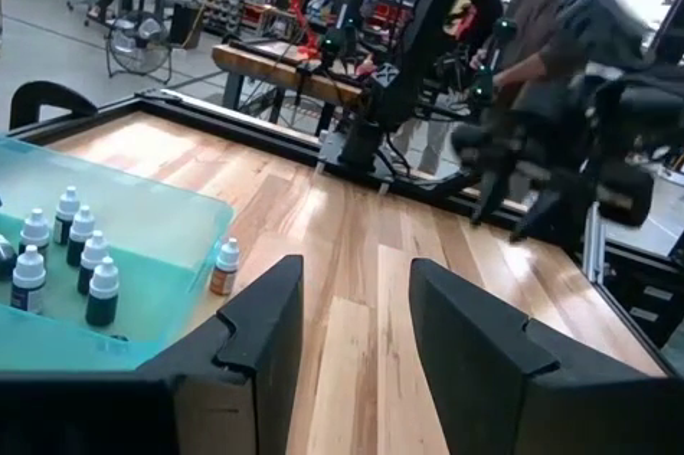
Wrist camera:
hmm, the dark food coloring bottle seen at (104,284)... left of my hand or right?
left
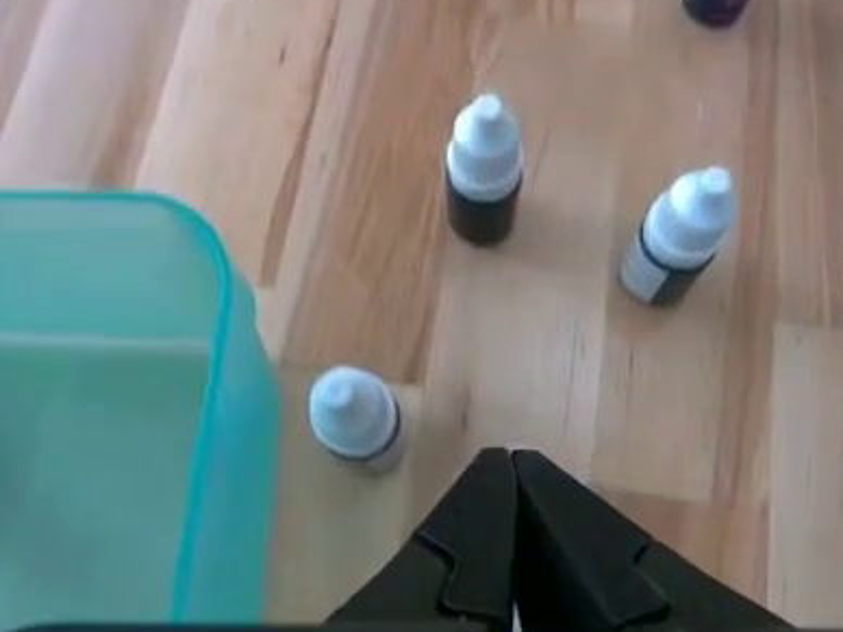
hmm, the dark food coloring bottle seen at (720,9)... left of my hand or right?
right
